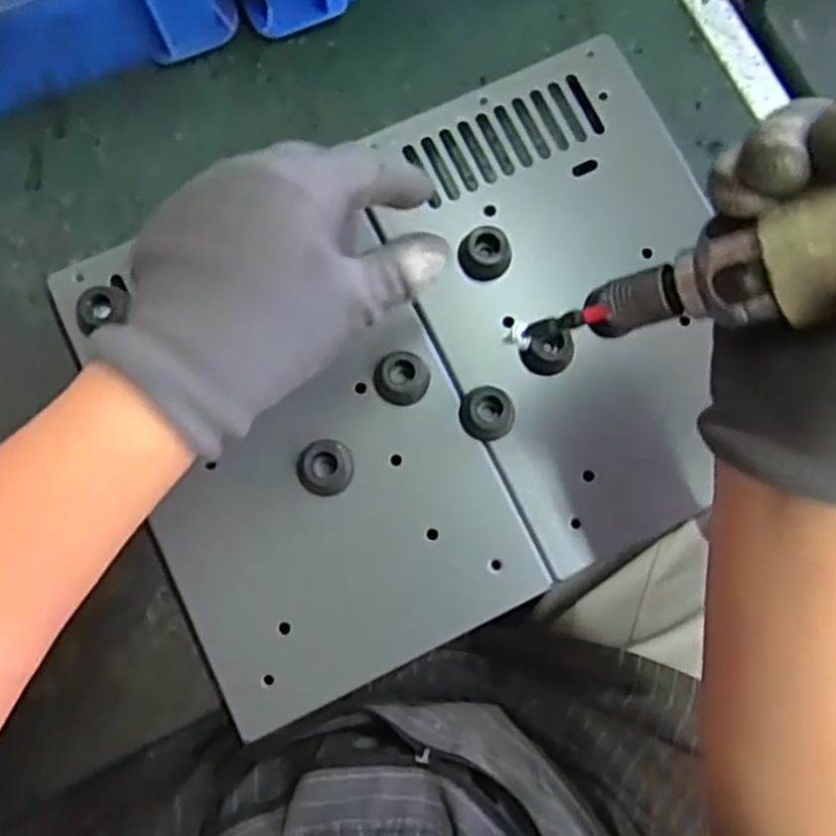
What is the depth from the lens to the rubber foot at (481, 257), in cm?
37.1
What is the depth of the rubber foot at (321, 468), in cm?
35.2
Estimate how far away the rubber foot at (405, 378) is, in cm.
35.8
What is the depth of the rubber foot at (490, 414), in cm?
35.7
